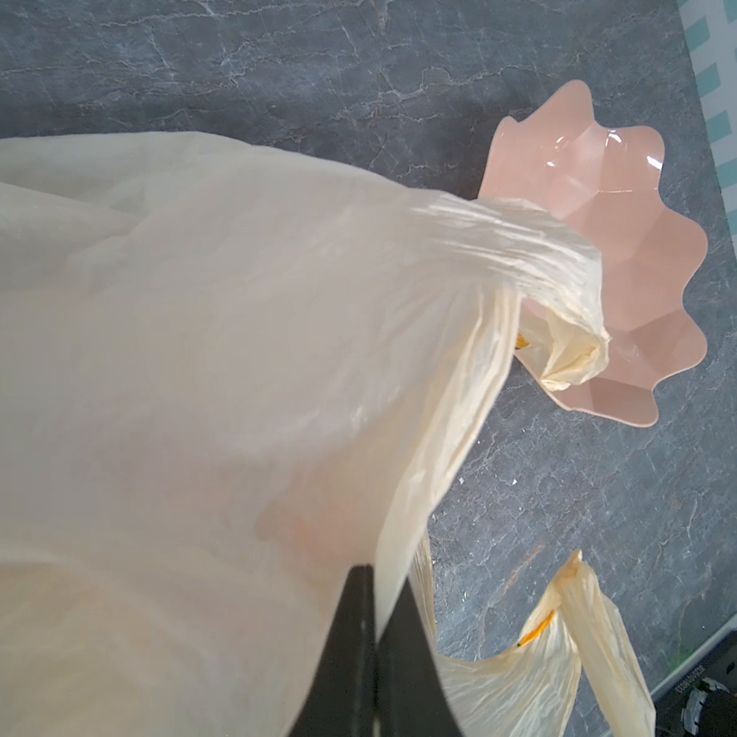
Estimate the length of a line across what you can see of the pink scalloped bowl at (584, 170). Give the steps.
Physical span ≈ 24.1 cm
Opposite edges: (550, 98), (653, 388)
Span in pixels = √((653 − 550)² + (388 − 98)²) = 308 px
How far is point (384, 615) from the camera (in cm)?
7.8
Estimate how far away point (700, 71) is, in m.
0.540
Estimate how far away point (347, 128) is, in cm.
31.5
